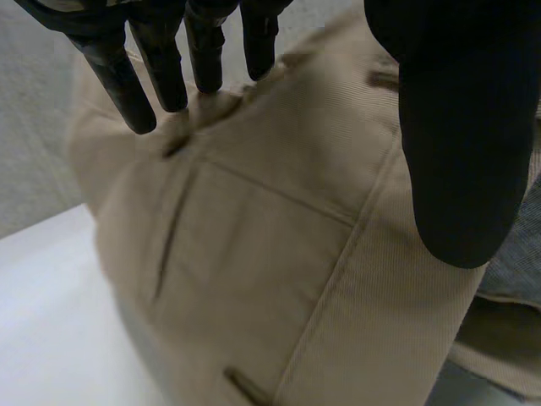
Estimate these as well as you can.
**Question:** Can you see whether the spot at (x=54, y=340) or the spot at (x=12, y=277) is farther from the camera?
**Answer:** spot at (x=12, y=277)

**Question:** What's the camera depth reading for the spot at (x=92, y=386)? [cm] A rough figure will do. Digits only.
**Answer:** 27

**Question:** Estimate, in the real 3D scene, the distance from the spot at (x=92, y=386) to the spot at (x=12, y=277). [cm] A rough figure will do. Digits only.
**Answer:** 23

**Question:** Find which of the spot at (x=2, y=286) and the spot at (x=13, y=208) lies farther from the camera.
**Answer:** spot at (x=13, y=208)

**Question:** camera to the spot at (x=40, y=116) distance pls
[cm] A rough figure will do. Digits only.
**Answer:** 56

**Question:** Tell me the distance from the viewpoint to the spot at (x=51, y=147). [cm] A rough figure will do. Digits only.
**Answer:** 58

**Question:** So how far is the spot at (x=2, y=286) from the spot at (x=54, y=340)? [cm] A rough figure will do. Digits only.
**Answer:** 14

